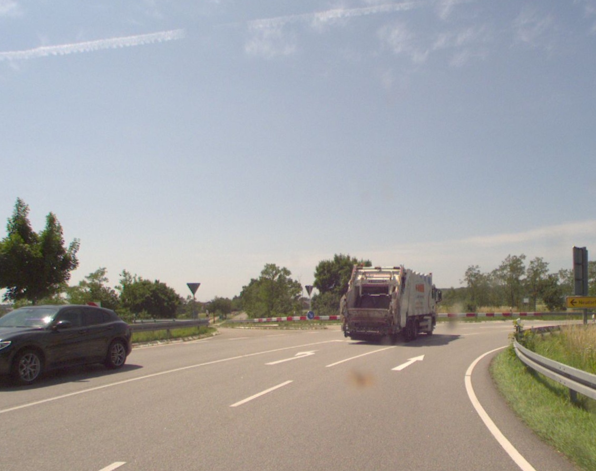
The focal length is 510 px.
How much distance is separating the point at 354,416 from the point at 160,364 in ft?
28.2

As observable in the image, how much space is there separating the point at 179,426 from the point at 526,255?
59.5 m

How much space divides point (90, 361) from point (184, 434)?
23.5 feet

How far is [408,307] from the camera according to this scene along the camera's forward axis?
77.7 ft

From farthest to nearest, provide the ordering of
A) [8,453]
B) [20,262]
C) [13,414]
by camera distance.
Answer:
1. [20,262]
2. [13,414]
3. [8,453]

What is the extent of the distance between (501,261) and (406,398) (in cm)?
5655

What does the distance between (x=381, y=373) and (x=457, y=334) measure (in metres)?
18.8

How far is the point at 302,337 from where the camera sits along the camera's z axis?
2584 cm

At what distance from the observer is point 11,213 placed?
94.3 ft

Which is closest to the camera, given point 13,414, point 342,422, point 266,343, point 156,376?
point 342,422

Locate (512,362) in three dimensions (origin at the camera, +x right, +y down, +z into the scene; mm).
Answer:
(5510, 3171, 12257)

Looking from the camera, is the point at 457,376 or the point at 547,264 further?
the point at 547,264

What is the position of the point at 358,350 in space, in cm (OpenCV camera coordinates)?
(231, 426, 1868)

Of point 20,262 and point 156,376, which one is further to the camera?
point 20,262

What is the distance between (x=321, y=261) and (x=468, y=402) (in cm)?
6104

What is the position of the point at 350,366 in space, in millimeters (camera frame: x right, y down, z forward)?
(1483, 3531, 13574)

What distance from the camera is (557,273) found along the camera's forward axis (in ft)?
193

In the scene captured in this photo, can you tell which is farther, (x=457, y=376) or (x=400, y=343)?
(x=400, y=343)

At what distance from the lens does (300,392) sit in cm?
934

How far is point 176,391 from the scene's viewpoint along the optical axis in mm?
9793

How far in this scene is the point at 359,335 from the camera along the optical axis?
2296cm

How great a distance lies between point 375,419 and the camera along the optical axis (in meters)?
6.92

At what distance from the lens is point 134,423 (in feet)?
23.0
